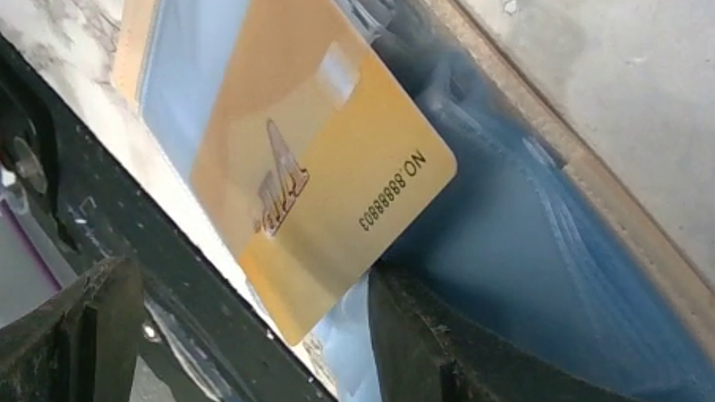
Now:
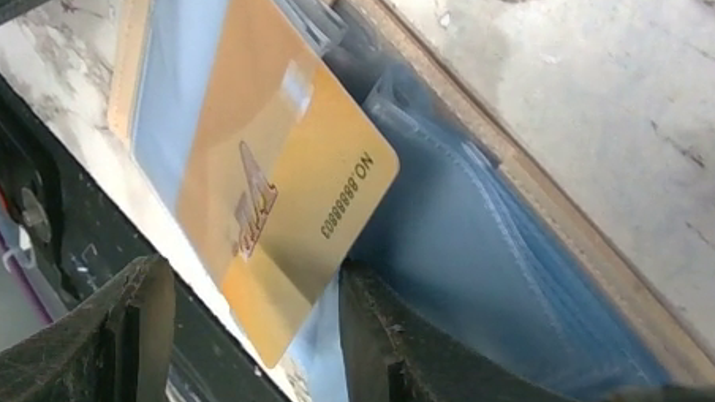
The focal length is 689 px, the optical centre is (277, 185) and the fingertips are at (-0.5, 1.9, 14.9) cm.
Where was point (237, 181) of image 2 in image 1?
[262, 159]
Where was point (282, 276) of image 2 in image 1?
[310, 260]
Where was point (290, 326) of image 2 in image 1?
[316, 309]
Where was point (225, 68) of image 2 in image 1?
[252, 41]
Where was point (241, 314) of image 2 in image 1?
[258, 287]
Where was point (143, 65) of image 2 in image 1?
[155, 30]
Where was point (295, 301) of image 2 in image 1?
[323, 286]
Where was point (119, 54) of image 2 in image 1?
[126, 12]
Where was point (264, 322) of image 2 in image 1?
[286, 299]
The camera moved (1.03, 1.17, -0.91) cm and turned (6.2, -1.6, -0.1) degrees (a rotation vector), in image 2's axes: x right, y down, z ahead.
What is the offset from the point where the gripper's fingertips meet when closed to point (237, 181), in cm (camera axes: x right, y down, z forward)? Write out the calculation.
Match in image 1: (262, 159)
Lens distortion: small
Corrected for the turn = (262, 159) rotated by (-6.2, 1.6, 0.1) degrees = (281, 234)
Parallax in y = 234 - 181 = 53 px
Pixels from centre = 234 - 185 = 49 px
Depth = (focal length × move down - pixels from centre × move ahead) / parallax = (689 × 1.17 - 49 × (-0.91)) / 53 = (806.13 - (-44.59)) / 53 = 850.72 / 53 = 16.1 cm
Right of the camera = (x - centre x) × depth / focal length = (237 - 277) × 16.1 / 689 = -0.9 cm
Down from the camera = (y - centre y) × depth / focal length = (181 - 185) × 16.1 / 689 = -0.1 cm
Offset = (right, down, depth) - fingertips = (-0.9, -0.1, 16.1) - (-0.5, 1.9, 14.9) = (-0.4, -2.0, 1.2) cm
Between the fingers? no
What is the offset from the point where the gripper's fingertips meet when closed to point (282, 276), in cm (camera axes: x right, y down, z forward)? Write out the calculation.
Match in image 1: (310, 260)
Lens distortion: small
Corrected for the turn = (310, 260) rotated by (-6.2, 1.6, 0.1) degrees = (330, 337)
Parallax in y = 337 - 276 = 61 px
Pixels from centre = 337 - 185 = 152 px
Depth = (focal length × move down - pixels from centre × move ahead) / parallax = (689 × 1.17 - 152 × (-0.91)) / 61 = (806.13 - (-138.32)) / 61 = 944.45 / 61 = 15.5 cm
Right of the camera = (x - centre x) × depth / focal length = (282 - 277) × 15.5 / 689 = 0.1 cm
Down from the camera = (y - centre y) × depth / focal length = (276 - 185) × 15.5 / 689 = 2.0 cm
Offset = (right, down, depth) - fingertips = (0.1, 2.0, 15.5) - (-0.5, 1.9, 14.9) = (0.6, 0.1, 0.6) cm
Between the fingers? yes
